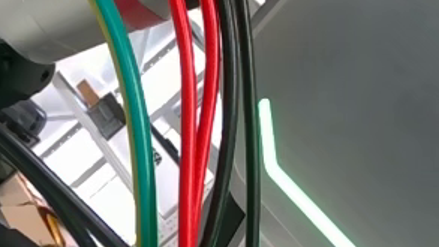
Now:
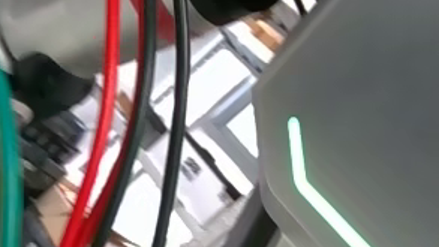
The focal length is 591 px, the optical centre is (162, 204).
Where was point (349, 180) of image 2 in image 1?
[322, 164]
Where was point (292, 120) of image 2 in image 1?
[263, 101]
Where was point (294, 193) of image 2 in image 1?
[263, 179]
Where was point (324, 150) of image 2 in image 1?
[295, 132]
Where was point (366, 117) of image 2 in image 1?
[340, 97]
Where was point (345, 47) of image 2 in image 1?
[318, 22]
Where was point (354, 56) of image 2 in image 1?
[328, 31]
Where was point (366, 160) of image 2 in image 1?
[340, 143]
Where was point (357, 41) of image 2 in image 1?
[331, 15]
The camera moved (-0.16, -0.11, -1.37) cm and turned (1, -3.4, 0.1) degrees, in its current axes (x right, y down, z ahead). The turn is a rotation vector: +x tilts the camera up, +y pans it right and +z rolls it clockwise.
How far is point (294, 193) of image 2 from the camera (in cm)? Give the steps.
Same point in image 1: (263, 179)
Lens distortion: small
Without the rotation = (263, 179) rotated by (-1, 3.4, -0.1) degrees = (299, 189)
Disparity in x = 299 - 294 = 5 px, too small to triangulate
Depth by eye ≈ 17.9 cm
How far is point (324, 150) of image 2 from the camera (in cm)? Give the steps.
Same point in image 1: (295, 132)
Lens distortion: small
Without the rotation = (295, 132) rotated by (-1, 3.4, -0.1) degrees = (332, 141)
Disparity in y = 141 - 150 = -9 px, too small to triangulate
Depth by eye ≈ 17.8 cm
